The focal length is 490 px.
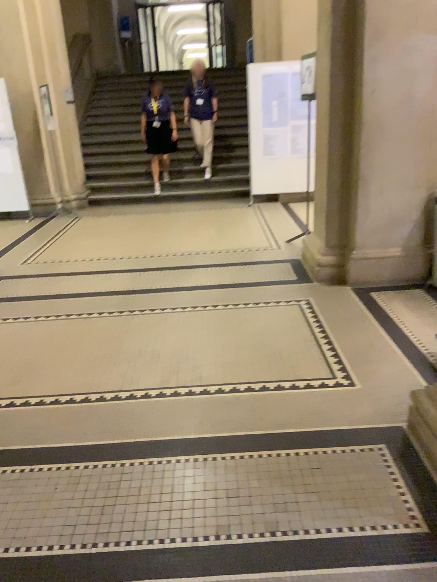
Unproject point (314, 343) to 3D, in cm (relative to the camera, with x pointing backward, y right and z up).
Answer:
(-307, 61, -37)

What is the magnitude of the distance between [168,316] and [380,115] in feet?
7.03

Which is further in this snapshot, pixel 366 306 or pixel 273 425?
pixel 366 306

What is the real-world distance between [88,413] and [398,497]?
149 cm

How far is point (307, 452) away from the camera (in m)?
2.12

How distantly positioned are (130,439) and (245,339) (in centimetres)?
115

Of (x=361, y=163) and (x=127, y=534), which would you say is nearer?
(x=127, y=534)

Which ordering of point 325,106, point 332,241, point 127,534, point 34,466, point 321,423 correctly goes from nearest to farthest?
point 127,534
point 34,466
point 321,423
point 325,106
point 332,241

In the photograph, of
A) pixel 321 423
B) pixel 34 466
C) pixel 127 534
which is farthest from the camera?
pixel 321 423

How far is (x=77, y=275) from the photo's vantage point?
460 centimetres

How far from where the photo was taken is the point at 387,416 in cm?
233

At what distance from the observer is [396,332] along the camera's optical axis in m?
3.16

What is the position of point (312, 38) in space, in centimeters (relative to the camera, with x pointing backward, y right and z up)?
(-418, 81, 212)

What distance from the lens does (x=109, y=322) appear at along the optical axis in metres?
3.56

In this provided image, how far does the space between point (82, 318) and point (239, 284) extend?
134cm

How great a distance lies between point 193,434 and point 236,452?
0.25 meters

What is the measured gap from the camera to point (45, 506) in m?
1.90

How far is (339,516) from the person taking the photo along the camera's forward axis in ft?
5.85

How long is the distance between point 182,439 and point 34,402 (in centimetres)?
89

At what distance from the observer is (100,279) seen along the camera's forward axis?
4.48 meters

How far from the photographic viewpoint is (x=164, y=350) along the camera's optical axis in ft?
10.2

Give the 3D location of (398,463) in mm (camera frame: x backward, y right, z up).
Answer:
(-2010, 748, -743)

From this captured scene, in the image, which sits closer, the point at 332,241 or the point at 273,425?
the point at 273,425
